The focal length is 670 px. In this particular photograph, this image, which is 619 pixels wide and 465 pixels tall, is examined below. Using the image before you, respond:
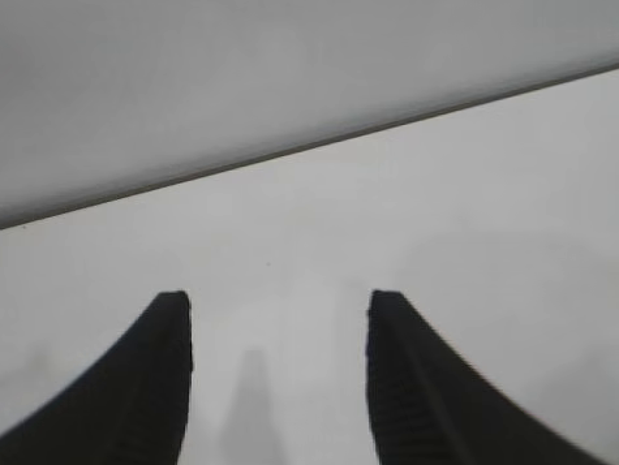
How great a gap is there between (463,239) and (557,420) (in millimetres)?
78

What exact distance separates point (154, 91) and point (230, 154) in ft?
0.21

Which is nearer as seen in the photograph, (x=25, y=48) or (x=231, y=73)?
(x=25, y=48)

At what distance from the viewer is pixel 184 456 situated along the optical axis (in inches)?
9.54

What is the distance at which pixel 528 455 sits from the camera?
0.248 feet

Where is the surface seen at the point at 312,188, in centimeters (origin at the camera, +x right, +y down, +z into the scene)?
(0.1, -1.9, 29.1)

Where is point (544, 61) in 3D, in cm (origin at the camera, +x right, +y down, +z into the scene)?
(11.3, -8.3, 32.8)

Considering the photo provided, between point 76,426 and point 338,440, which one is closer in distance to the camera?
point 76,426

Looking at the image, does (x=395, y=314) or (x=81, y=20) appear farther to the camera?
(x=81, y=20)

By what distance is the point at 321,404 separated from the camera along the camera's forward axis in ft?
0.84

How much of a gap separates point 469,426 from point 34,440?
0.05 m

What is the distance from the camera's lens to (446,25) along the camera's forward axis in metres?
0.27

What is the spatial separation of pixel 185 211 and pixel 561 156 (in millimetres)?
175

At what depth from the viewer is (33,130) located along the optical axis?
0.783ft

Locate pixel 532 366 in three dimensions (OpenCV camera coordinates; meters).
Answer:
(0.088, 0.053, 0.276)

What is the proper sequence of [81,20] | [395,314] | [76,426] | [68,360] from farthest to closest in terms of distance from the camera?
[68,360], [81,20], [395,314], [76,426]

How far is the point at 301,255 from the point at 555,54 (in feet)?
0.53

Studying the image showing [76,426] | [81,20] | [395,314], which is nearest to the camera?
[76,426]

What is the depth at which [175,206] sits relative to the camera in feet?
0.91

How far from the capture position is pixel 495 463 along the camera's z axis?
7.4cm

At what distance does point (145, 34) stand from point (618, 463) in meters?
0.23

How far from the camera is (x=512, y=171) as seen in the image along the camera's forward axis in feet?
1.02

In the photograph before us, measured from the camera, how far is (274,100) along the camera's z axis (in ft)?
0.91
